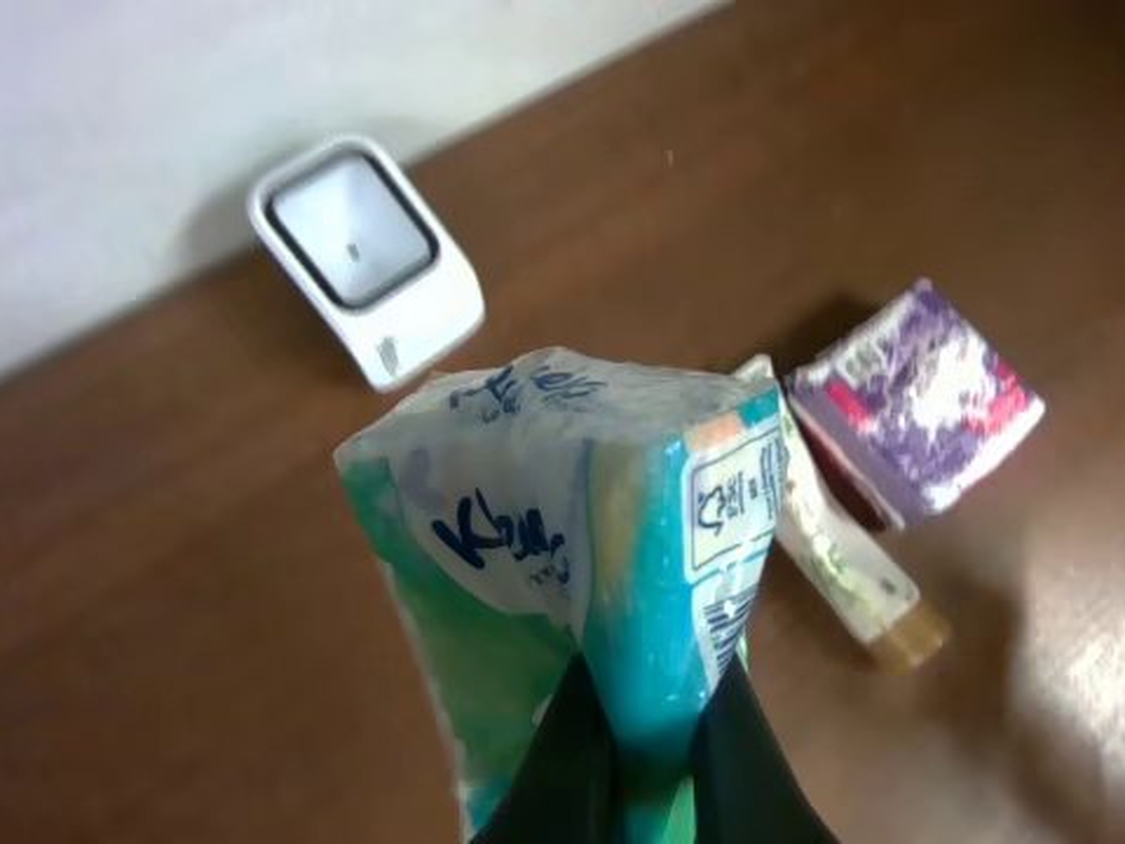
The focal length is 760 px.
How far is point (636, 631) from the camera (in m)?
0.075
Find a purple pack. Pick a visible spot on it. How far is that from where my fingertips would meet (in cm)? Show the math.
Where the fingertips would meet: at (656, 693), depth ≈ 9.5 cm
Purple pack: at (912, 406), depth ≈ 48.1 cm
Ahead = object depth - fingertip depth = 48.1 - 9.5 = 38.6 cm
Right of the fingertips ≈ 15.8 cm
Down from the fingertips ≈ -4.5 cm
Straight-line distance = sqrt(ahead^2 + right^2 + down^2) = sqrt(38.6^2 + 15.8^2 + (-4.5)^2) = 42.0 cm
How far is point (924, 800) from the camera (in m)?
0.465
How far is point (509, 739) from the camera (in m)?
0.118
